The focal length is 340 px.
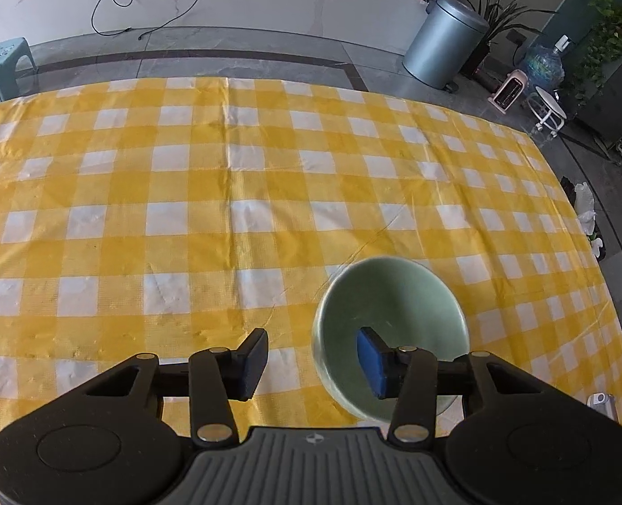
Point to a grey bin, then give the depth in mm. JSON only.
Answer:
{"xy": [442, 41], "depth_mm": 1041}

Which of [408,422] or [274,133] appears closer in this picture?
[408,422]

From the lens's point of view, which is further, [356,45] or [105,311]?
[356,45]

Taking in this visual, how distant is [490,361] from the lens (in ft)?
0.282

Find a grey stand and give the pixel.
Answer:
[600, 402]

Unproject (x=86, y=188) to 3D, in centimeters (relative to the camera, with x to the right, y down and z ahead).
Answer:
(-17.1, -4.9, 21.0)

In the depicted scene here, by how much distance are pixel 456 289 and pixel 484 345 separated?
2.16 inches

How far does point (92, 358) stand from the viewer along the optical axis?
0.163m

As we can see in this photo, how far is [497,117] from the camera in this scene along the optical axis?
130.2 cm

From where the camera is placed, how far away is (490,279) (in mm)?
280

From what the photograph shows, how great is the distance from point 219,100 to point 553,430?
33.2 cm

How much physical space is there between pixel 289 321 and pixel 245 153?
14.4 cm

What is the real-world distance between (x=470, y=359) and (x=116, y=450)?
0.313ft

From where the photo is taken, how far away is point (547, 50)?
137.3 cm

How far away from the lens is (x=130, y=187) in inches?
8.72

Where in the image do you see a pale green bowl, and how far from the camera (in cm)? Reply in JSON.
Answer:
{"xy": [393, 297], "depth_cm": 17.9}

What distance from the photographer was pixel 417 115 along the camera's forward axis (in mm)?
372

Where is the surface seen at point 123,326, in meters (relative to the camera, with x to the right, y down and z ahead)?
(-0.115, 0.045, 0.179)

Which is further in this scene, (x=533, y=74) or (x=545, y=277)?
(x=533, y=74)

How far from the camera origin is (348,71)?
1.073 meters

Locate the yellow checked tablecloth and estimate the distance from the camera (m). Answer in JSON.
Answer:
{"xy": [177, 225], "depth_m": 0.220}
